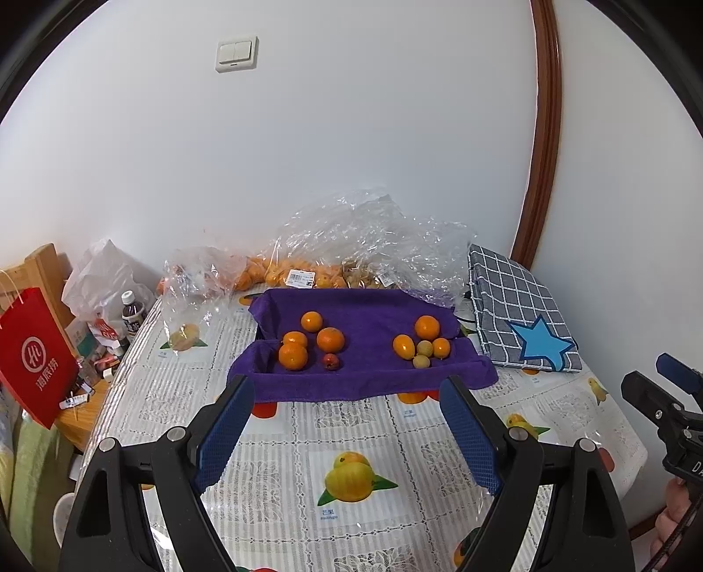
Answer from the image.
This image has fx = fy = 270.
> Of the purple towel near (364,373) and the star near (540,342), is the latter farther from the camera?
yep
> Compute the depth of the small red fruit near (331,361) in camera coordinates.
Somewhere near 37.1 cm.
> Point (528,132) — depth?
Somewhere near 51.9 cm.
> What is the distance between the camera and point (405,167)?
It's 56.3 cm away.
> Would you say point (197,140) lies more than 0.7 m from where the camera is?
nope
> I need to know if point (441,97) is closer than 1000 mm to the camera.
yep
